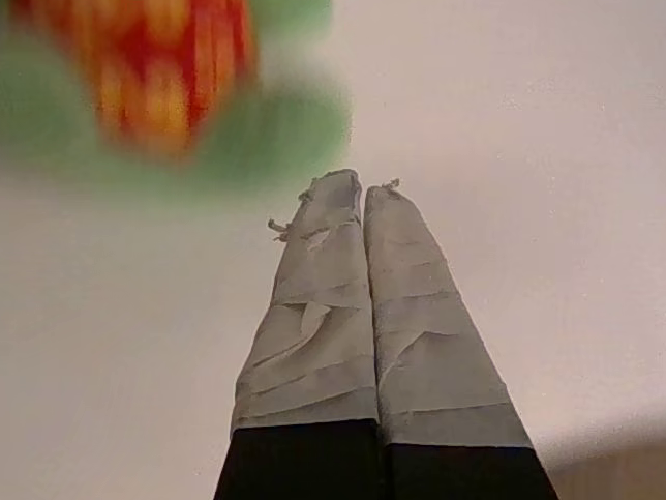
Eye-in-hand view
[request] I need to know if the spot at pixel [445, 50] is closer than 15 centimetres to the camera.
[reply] no
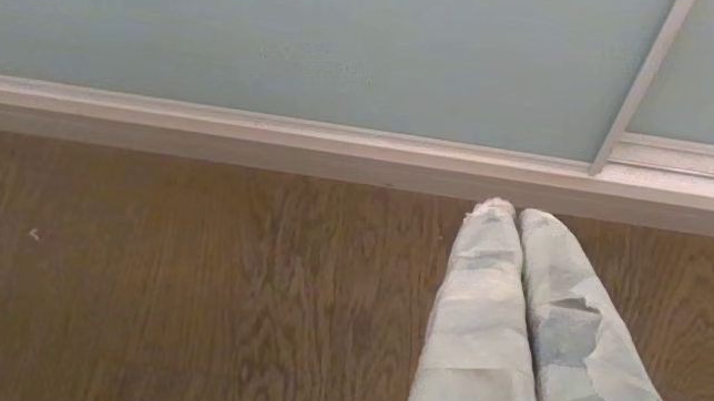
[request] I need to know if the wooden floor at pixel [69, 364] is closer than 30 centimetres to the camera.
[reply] no
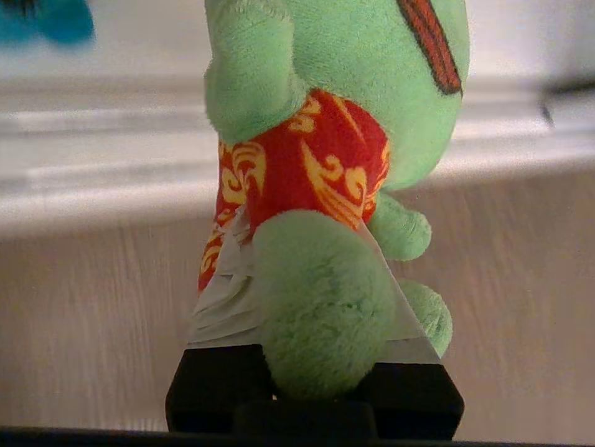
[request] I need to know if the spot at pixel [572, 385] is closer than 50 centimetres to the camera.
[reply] no
